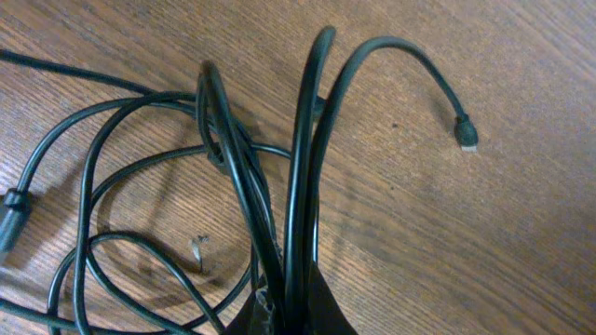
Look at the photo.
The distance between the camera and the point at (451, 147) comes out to 7 inches.
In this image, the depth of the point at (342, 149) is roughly 6 inches.
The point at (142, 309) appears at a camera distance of 5 inches.
